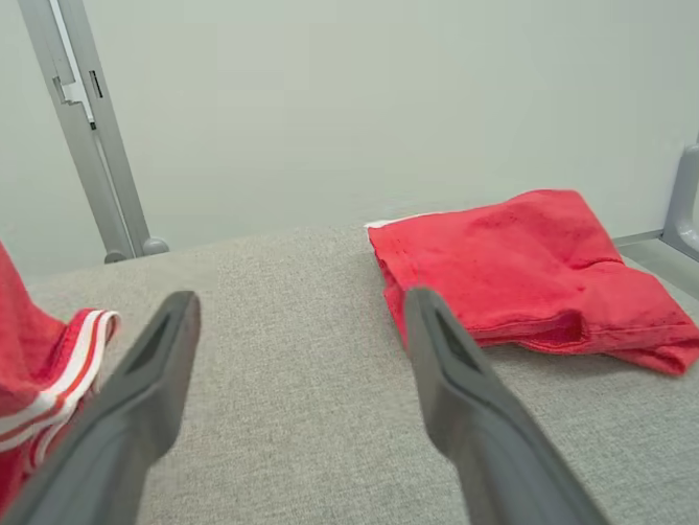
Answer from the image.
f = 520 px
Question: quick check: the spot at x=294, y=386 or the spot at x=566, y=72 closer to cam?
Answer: spot at x=294, y=386

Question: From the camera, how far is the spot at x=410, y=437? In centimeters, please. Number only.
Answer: 26.0

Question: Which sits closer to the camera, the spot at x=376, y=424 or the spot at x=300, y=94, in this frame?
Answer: spot at x=376, y=424

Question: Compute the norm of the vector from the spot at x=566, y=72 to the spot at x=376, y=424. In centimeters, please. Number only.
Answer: 68.1

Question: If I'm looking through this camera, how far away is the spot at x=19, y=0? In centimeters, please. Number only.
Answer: 53.2

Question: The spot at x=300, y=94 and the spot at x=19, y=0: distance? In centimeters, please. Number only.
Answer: 34.9

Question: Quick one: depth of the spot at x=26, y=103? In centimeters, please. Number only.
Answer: 58.4

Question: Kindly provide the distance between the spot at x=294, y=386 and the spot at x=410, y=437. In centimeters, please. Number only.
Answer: 7.0

